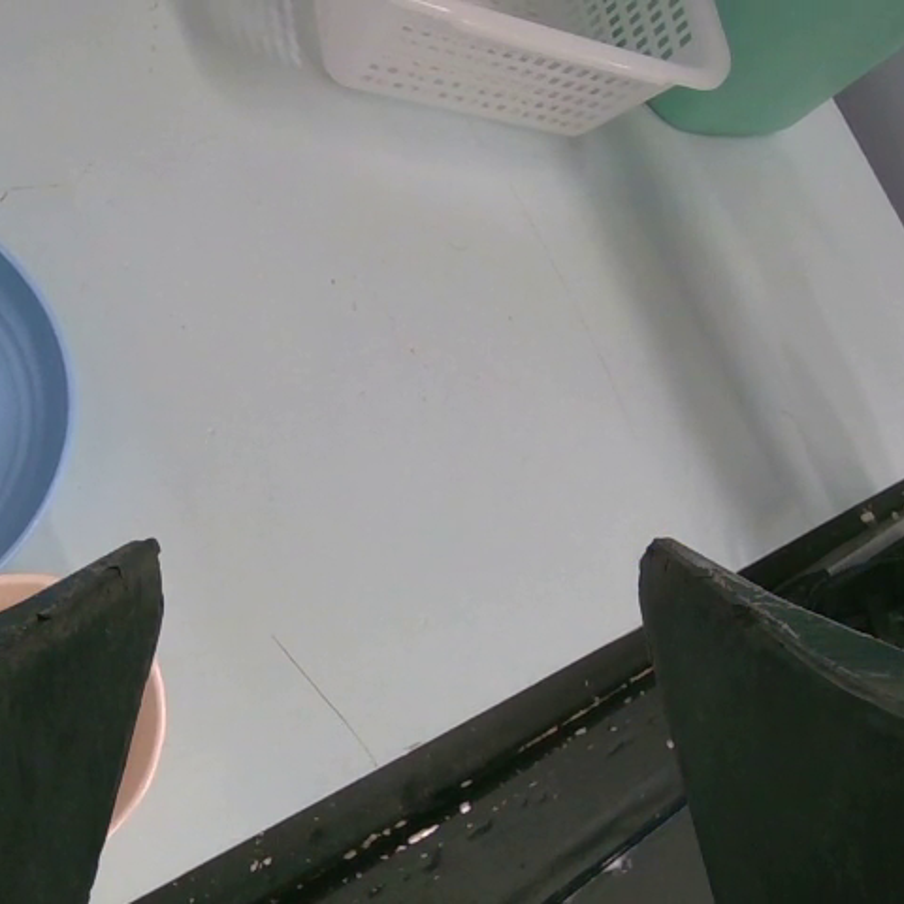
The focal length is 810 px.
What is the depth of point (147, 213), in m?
0.403
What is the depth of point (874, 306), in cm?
67.2
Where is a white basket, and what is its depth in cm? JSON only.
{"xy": [545, 64], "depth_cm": 45.3}
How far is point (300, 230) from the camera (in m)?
0.440
